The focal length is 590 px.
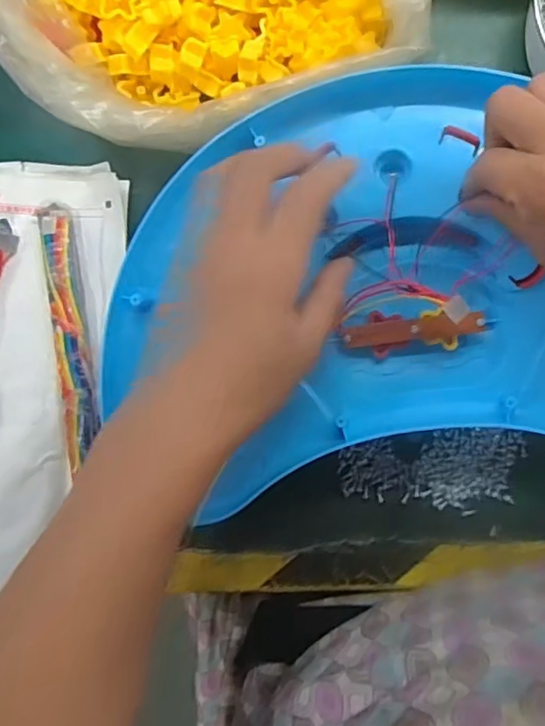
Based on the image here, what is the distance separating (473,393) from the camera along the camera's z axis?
31.5 cm

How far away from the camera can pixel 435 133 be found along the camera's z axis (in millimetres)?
308

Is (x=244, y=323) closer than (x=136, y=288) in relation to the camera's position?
Yes

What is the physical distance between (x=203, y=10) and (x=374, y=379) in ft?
0.770

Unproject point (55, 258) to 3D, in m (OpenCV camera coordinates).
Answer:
(-0.127, -0.067, 0.374)

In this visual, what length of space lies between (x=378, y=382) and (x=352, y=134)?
141 millimetres

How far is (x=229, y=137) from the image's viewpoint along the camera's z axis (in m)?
0.315

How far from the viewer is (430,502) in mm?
353

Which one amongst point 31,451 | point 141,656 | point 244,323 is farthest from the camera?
point 31,451

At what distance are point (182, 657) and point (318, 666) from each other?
201mm

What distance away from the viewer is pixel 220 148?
31.6 centimetres

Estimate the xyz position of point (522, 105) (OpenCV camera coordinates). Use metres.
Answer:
(0.115, -0.119, 0.244)

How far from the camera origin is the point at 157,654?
0.493 meters

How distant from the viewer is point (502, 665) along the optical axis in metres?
0.231

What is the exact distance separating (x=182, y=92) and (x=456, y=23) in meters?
0.178

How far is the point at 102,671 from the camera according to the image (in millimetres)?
284

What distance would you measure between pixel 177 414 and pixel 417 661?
149 millimetres

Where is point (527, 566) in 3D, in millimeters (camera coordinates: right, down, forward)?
(146, 112, 331)

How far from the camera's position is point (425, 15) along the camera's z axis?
0.290 meters

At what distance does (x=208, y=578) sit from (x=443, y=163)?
11.13 inches

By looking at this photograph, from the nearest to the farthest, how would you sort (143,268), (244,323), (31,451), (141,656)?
1. (244,323)
2. (141,656)
3. (143,268)
4. (31,451)

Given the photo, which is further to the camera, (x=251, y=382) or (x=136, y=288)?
(x=136, y=288)
